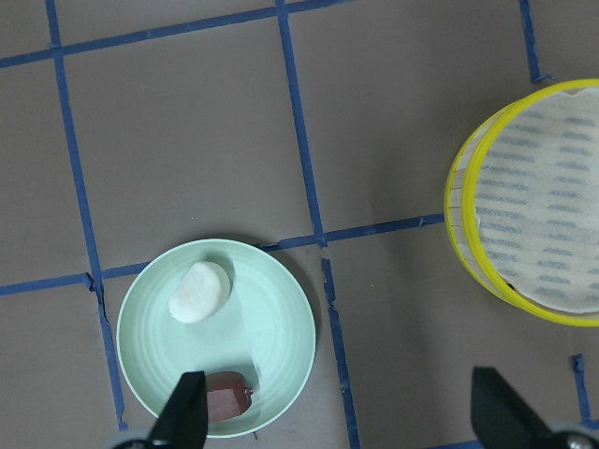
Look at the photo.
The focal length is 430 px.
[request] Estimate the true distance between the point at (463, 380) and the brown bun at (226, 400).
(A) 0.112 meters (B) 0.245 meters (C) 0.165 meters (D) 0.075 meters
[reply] B
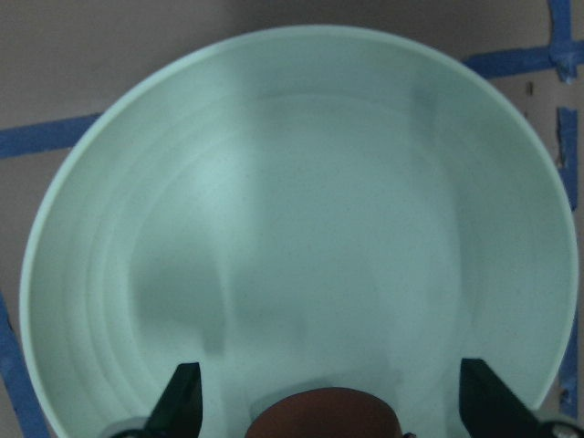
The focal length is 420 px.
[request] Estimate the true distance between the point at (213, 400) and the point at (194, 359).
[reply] 0.020 meters.
